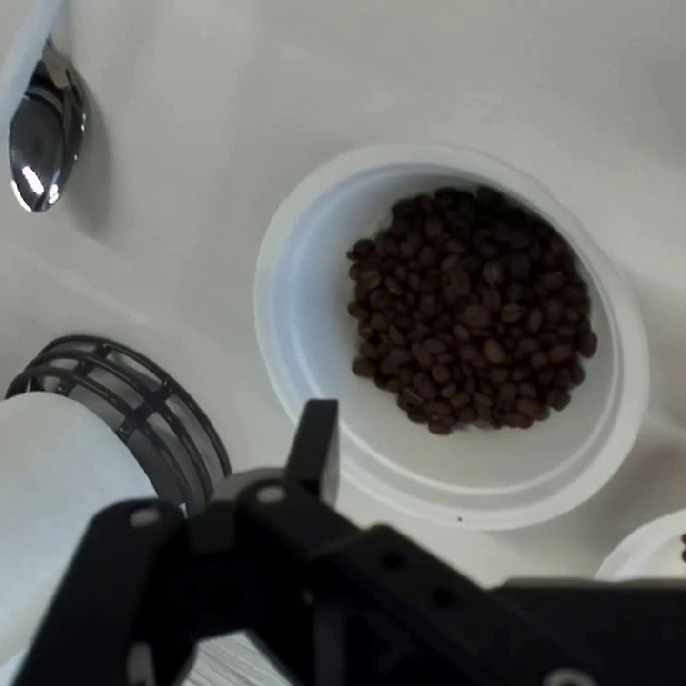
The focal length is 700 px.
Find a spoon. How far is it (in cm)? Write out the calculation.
Position in the image: (50, 115)
Opposite edges: (17, 200), (76, 70)
Apparent size = sqrt((76 - 17)**2 + (200 - 70)**2) = 143 px
Physical size ~ 7.2 cm
Distance = focal length * physical size / apparent size = 700 * 7.2 / 143 = 35.2 cm
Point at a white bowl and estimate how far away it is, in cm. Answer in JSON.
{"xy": [478, 477], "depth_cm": 29.0}
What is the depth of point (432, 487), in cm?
29.5
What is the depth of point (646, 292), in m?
0.266
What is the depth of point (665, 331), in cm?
27.0
